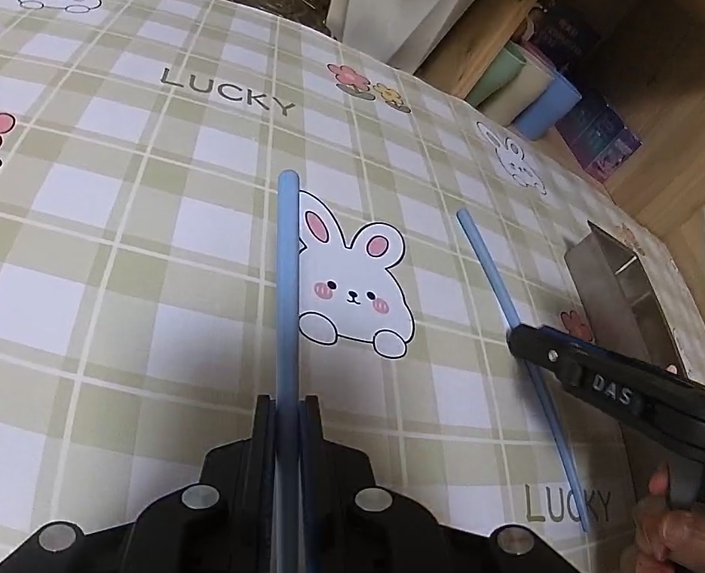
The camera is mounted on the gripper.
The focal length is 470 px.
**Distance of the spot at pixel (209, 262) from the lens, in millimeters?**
194 millimeters

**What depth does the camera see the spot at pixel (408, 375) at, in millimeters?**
215 millimeters

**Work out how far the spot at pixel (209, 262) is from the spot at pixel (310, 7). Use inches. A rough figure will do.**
19 inches

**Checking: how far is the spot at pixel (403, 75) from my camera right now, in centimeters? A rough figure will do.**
45 centimeters

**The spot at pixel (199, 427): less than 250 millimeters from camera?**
yes

